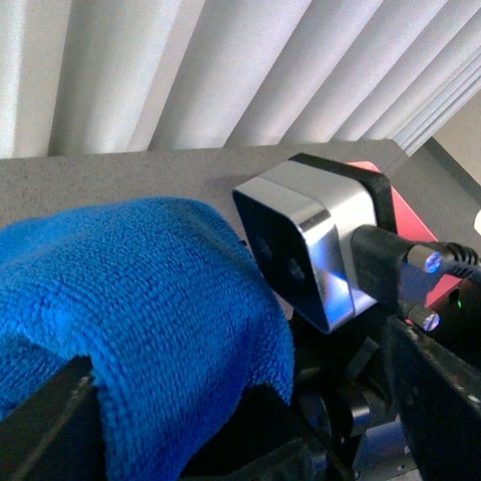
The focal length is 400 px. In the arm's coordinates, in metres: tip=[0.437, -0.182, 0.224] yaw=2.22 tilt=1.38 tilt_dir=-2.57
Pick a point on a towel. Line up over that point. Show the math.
Towel: pixel (145, 286)
Going straight down, the gripper lands at: (236, 356)
Gap right in the image ≈ -0.029 m
Gap up in the image ≈ 0.007 m
Image right, in the arm's axes = (cos(yaw), sin(yaw)) = (cos(2.22), sin(2.22)) = (-0.605, 0.797)
Image up, in the arm's axes = (-sin(yaw), cos(yaw)) = (-0.797, -0.605)
Move = gap right × image right + gap up × image up = -0.029 × (-0.605, 0.797) + 0.007 × (-0.797, -0.605) = (0.012, -0.027) m
Goal = tip + move = (0.437, -0.182) + (0.012, -0.027) = (0.449, -0.209) m
Length of the move = √(0.012² + (-0.027)²) = 0.030 m
Already lined up (within 0.02 m)? 0.030 ≥ 0.02, so no
